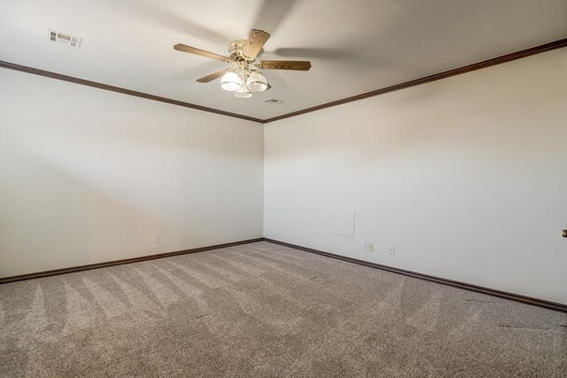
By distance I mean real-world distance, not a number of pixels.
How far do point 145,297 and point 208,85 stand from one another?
282cm

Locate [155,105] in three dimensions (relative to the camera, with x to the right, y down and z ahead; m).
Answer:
(-2.06, -1.34, 4.41)

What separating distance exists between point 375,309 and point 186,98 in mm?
4059

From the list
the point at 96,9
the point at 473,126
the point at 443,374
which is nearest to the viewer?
the point at 443,374

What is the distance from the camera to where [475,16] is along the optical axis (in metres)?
2.28

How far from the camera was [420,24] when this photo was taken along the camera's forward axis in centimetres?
241

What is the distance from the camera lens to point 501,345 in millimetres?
2105

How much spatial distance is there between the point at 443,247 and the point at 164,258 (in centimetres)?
403

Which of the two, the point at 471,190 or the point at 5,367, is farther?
the point at 471,190

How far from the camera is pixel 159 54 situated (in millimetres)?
2996

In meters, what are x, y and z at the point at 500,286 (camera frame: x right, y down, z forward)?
(2.36, 1.06, 3.01)

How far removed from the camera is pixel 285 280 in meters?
3.46

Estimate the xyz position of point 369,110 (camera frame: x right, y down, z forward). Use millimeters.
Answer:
(1302, -1197, 4172)

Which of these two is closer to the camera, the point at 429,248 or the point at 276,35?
the point at 276,35

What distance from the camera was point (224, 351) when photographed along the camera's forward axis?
78.5 inches

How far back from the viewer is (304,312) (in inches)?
102

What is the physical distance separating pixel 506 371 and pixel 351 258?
258cm

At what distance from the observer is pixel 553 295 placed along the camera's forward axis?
2.71 metres

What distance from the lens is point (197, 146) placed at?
16.1 feet

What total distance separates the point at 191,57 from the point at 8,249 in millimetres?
3141

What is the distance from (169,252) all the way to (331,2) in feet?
13.6

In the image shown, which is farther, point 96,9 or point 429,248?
point 429,248

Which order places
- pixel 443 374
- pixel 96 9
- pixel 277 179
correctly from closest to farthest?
1. pixel 443 374
2. pixel 96 9
3. pixel 277 179
